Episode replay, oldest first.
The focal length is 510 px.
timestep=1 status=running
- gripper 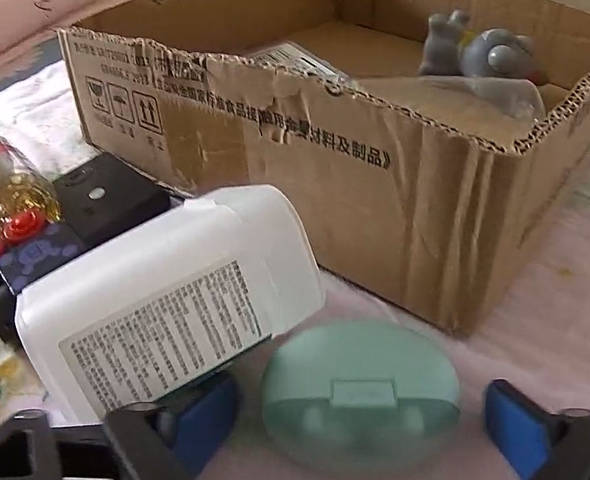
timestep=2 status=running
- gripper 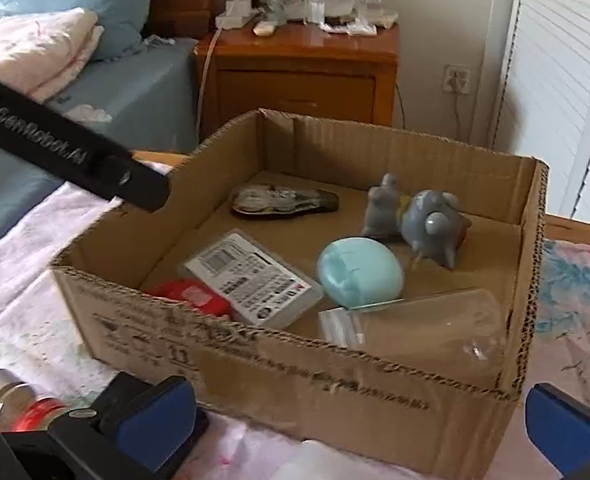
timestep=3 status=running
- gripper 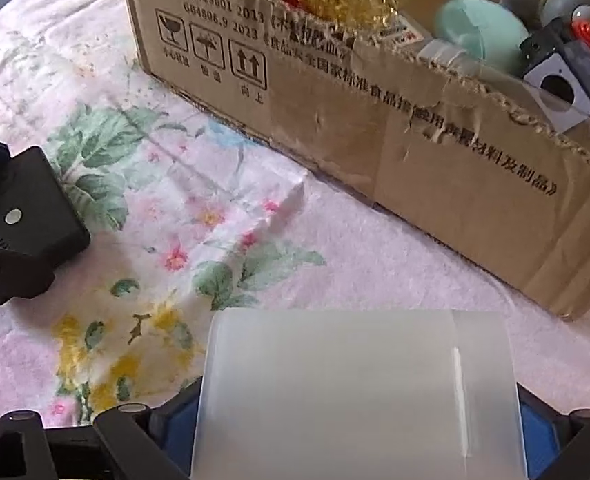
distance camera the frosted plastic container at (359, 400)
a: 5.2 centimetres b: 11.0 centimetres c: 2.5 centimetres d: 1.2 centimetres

b

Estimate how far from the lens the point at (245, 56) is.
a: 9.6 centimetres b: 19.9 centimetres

b

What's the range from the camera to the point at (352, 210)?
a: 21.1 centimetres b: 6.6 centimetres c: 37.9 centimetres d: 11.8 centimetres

a

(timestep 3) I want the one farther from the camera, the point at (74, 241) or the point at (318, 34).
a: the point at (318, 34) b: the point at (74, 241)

b

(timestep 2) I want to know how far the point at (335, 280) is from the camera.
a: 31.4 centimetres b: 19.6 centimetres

a

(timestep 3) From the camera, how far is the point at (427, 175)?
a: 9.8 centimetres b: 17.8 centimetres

b

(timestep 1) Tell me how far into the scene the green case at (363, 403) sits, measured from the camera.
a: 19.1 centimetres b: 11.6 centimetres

b

